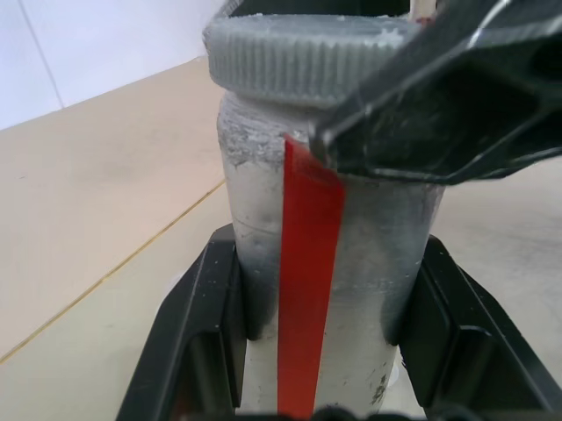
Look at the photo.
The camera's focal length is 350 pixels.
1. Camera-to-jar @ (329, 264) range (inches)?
2.4 inches
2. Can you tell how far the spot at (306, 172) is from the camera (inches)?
2.1 inches
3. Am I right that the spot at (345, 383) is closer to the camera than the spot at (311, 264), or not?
nope
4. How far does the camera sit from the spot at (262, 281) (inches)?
2.7 inches
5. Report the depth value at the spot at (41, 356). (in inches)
8.7 inches
